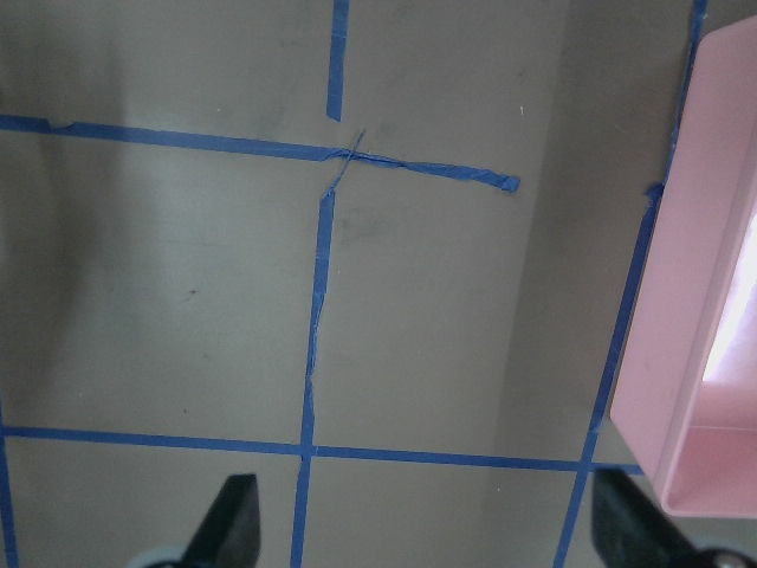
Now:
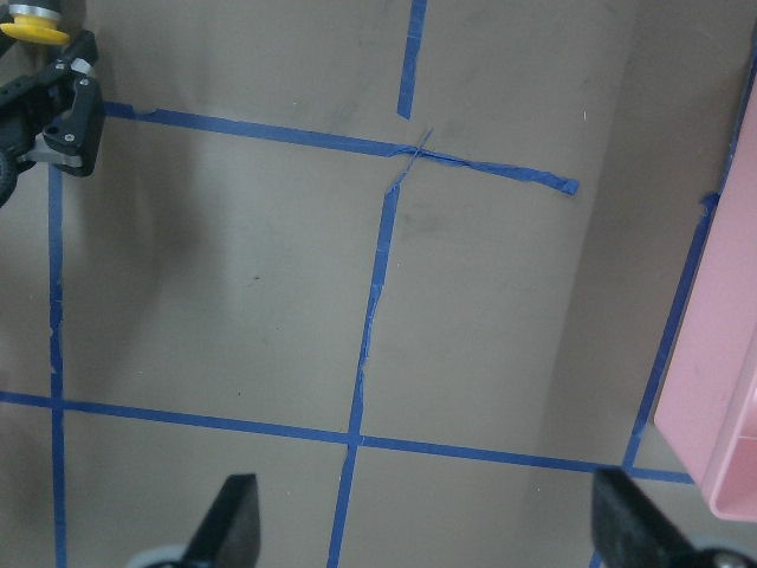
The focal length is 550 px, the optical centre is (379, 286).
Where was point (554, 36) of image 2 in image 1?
[485, 28]
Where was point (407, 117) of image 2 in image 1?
[338, 119]
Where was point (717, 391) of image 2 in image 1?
[665, 386]
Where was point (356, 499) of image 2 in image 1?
[314, 510]
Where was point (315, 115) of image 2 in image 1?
[241, 121]
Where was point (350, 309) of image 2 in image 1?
[293, 319]
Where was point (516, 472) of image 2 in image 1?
[474, 473]
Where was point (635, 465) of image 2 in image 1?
[594, 460]
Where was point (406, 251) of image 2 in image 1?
[346, 257]
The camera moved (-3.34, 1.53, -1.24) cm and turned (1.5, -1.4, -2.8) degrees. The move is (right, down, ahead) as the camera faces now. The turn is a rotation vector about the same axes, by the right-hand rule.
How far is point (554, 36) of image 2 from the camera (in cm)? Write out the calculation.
In image 1: (485, 28)
Lens distortion: small
Corrected for the turn = (485, 28) rotated by (-1.5, 1.4, 2.8) degrees = (510, 50)
Disparity in x = 510 − 554 = -44 px
Pixels from centre = 510 − 379 = 131 px
Depth = (focal length × move right − pixels from centre × move ahead) / disparity = (550 × (-3.34) − 131 × (-1.24)) / (-44) = (-1837 − (-162.44)) / (-44) = -1674.56 / (-44) = 38.1 cm
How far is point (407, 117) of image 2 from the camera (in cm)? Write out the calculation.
In image 1: (338, 119)
Lens distortion: small
Corrected for the turn = (338, 119) rotated by (-1.5, 1.4, 2.8) degrees = (360, 133)
Disparity in x = 360 − 407 = -47 px
Pixels from centre = 360 − 379 = -19 px
Depth = (focal length × move right − pixels from centre × move ahead) / disparity = (550 × (-3.34) − (-19) × (-1.24)) / (-47) = (-1837 − 23.56) / (-47) = -1860.56 / (-47) = 39.6 cm
